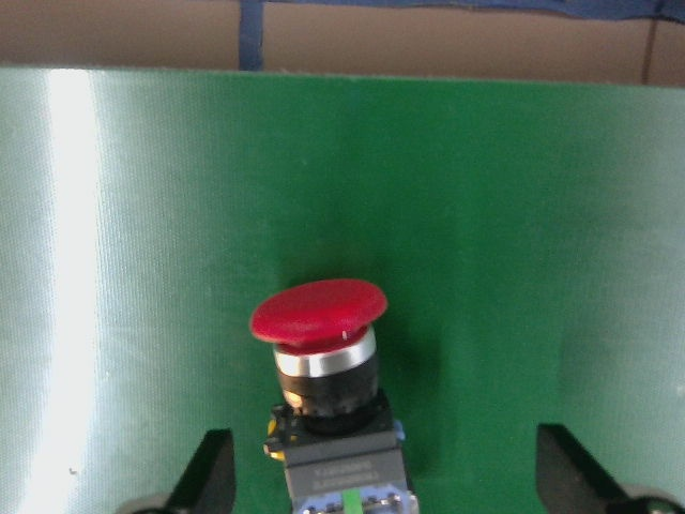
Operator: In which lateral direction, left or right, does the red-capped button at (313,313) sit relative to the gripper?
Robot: left
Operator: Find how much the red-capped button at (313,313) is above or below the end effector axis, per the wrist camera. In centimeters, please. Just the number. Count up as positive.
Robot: +4.5
